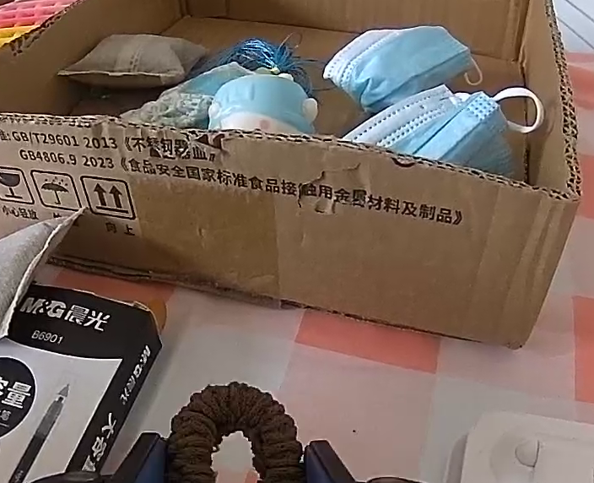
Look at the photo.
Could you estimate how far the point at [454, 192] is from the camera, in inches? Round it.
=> Close to 8 in.
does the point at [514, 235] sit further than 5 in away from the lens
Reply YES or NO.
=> YES
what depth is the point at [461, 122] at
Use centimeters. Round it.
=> It's roughly 24 cm from the lens.
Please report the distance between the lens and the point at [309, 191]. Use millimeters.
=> I'd say 208 mm.
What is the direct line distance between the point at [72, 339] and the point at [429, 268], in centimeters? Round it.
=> roughly 13 cm
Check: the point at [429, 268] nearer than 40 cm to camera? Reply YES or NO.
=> YES
